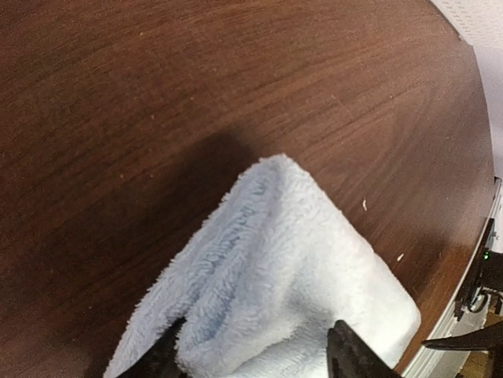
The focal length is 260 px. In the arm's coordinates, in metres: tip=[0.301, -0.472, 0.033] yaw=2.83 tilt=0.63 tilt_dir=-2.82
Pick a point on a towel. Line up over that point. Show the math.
Towel: at (277, 267)
Spot straight below the gripper: (260, 333)
Error right in the image ≈ -0.004 m
Error up in the image ≈ 0.033 m
Image right, in the arm's axes = (cos(yaw), sin(yaw)) = (cos(2.83), sin(2.83)) = (-0.952, 0.307)
Image up, in the arm's axes = (-sin(yaw), cos(yaw)) = (-0.307, -0.952)
Move = error right × image right + error up × image up = -0.004 × (-0.952, 0.307) + 0.033 × (-0.307, -0.952) = (-0.006, -0.033) m
Goal = tip + move = (0.301, -0.472) + (-0.006, -0.033) = (0.295, -0.505) m
Length of the move = √((-0.006)² + (-0.033)²) = 0.034 m
Already lined up (within 0.02 m)? 0.034 ≥ 0.02, so no
